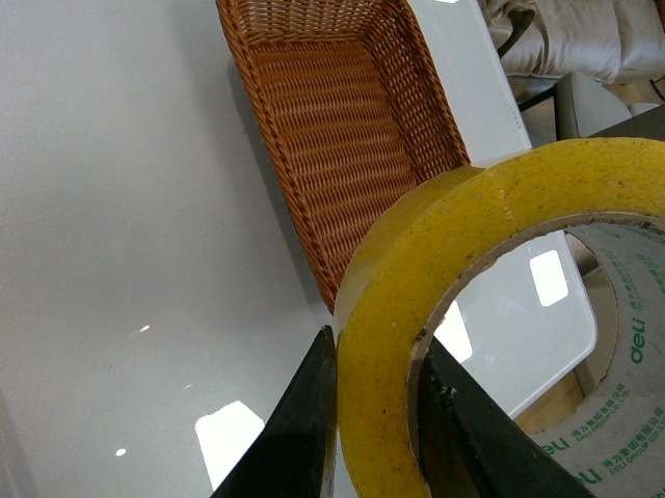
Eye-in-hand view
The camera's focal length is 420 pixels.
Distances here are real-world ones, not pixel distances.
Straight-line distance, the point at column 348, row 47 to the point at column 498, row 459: 52.2 cm.
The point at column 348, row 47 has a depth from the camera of 50.0 cm.
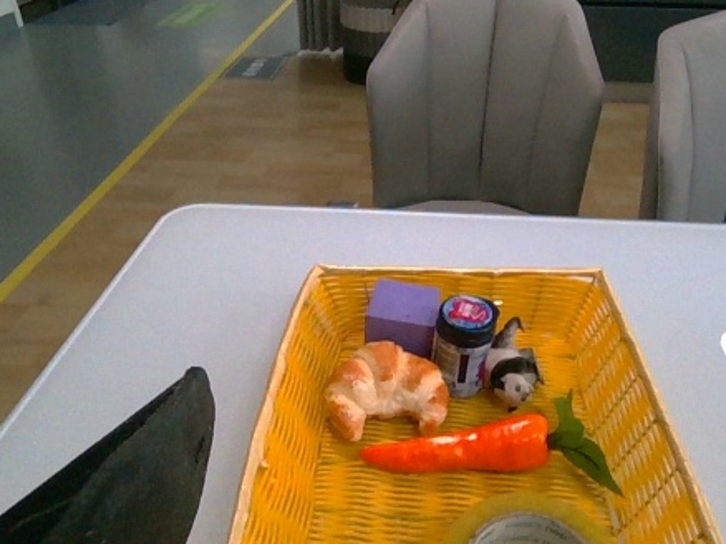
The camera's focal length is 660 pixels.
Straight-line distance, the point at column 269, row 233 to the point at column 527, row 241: 32.2 cm.
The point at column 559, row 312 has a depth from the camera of 61.9 cm.
